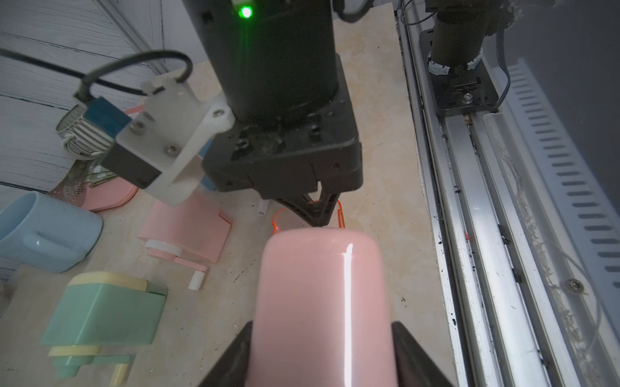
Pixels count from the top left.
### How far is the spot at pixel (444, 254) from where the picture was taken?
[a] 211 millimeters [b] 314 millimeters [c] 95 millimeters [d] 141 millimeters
a

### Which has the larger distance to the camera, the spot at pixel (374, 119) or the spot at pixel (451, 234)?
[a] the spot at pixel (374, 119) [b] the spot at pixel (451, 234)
a

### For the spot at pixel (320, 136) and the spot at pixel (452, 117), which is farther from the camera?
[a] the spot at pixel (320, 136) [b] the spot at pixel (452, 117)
b

